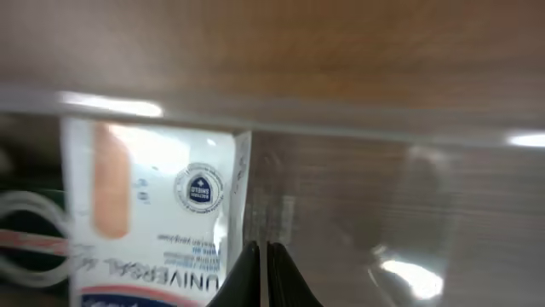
**Question:** What's the depth of the surface at (313,36) in this frame, in centimetres? Reply in plain English.
**Answer:** Somewhere near 14.5 centimetres.

**Question:** So is the surface at (174,167) further from the camera than 27 centimetres, would you say?
**Answer:** No

**Question:** distance camera the surface at (266,171)
Answer in centimetres. Reply in plain English.
**Answer:** Around 15.8 centimetres.

